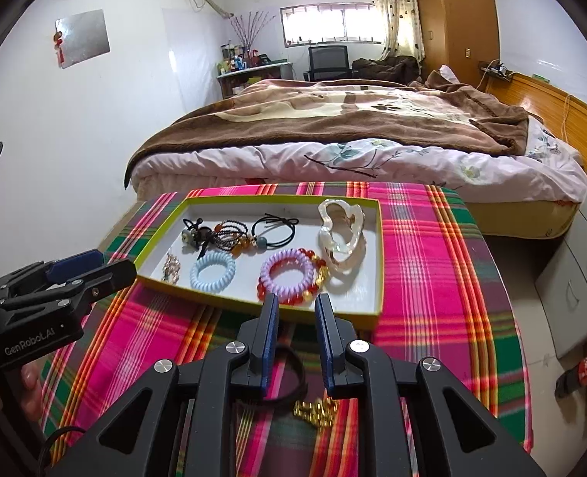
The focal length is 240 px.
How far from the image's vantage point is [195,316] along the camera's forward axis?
22.2 centimetres

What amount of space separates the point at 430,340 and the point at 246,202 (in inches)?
10.73

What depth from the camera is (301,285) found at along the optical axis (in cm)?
22.1

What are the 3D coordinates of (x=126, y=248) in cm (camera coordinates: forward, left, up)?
(32.3, 27.8, -1.6)

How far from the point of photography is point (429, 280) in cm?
21.4

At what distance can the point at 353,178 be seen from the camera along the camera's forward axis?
0.57 m

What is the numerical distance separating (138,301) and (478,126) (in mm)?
1260

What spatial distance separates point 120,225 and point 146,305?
1386 mm

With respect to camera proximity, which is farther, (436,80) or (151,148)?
(436,80)

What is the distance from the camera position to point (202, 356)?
0.19 meters

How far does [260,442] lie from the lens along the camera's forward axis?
0.421 feet

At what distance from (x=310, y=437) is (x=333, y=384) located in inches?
4.71

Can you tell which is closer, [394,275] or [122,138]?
[394,275]

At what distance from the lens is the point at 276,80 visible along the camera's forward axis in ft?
5.25

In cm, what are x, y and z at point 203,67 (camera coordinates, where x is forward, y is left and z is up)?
(178.6, 89.9, 170.7)

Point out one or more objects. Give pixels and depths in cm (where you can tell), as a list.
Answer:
- black hair tie [293, 373]
- gold clip [172, 267]: 26.7 cm
- bottle [582, 373]
- light blue spiral tie [196, 272]
- purple spiral tie [266, 274]
- green-rimmed white tray [380, 261]: 20.9 cm

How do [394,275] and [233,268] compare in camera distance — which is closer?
[394,275]

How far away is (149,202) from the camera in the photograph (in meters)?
0.42
